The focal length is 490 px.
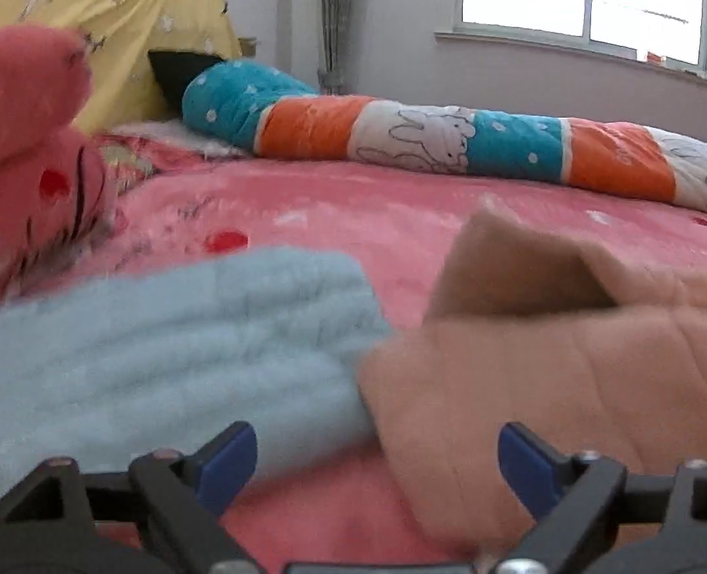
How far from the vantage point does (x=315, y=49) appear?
211.8 cm

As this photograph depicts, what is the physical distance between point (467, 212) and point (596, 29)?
6.217 ft

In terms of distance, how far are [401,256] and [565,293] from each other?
316mm

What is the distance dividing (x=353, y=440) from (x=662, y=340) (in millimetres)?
194

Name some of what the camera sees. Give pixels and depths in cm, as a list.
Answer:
- tan quilted jacket [643, 368]: 17.9 cm
- pink bed sheet [382, 224]: 66.7 cm
- light blue garment [120, 355]: 30.1 cm
- yellow cover [120, 27]: 104.6 cm
- long rolled quilt [512, 139]: 91.9 cm

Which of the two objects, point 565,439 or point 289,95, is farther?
point 289,95

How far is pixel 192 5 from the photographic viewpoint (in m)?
1.312

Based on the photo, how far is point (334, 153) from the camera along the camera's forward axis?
101.9 cm

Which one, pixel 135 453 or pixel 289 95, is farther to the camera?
pixel 289 95

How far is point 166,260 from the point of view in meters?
0.574

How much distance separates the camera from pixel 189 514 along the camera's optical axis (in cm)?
7.4

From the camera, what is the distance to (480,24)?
6.624 feet

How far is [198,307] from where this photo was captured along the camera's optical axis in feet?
1.165

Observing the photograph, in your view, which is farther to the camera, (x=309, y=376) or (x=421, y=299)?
(x=421, y=299)

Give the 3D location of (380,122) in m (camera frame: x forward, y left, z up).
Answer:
(0.990, -0.053, 0.348)

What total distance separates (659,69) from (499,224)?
222.0 cm

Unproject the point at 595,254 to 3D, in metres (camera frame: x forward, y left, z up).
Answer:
(0.249, -0.134, 0.019)

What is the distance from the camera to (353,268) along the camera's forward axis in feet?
1.414
